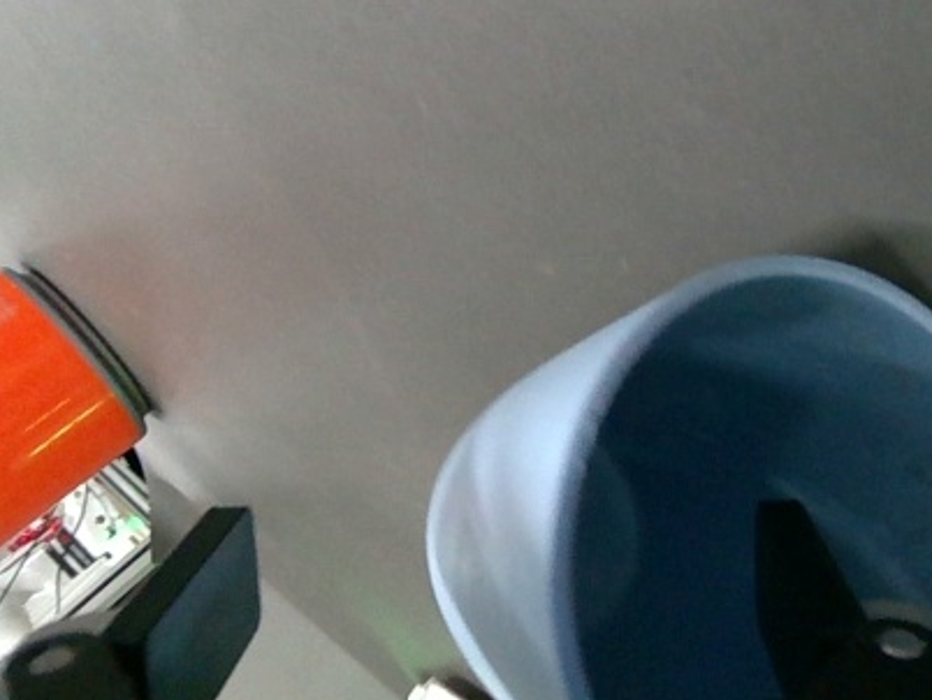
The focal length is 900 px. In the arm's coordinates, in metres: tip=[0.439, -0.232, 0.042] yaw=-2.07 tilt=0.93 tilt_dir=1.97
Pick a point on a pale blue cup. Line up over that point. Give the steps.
Pale blue cup: pixel (840, 376)
Spot straight below the gripper: (618, 442)
Gap right in the picture ≈ 0.036 m
Gap up in the picture ≈ 0.041 m
Picture right, in the arm's axes = (cos(yaw), sin(yaw)) = (cos(-2.07), sin(-2.07)) = (-0.479, -0.878)
Picture up, in the arm's axes = (-sin(yaw), cos(yaw)) = (0.878, -0.479)
Move = gap right × picture right + gap up × picture up = 0.036 × (-0.479, -0.878) + 0.041 × (0.878, -0.479) = (0.019, -0.051) m
Target = tip + move = (0.439, -0.232) + (0.019, -0.051) = (0.458, -0.283) m
Distance to move = √(0.019² + (-0.051)²) = 0.054 m
Already lined up (within 0.02 m)? 0.054 ≥ 0.02, so no
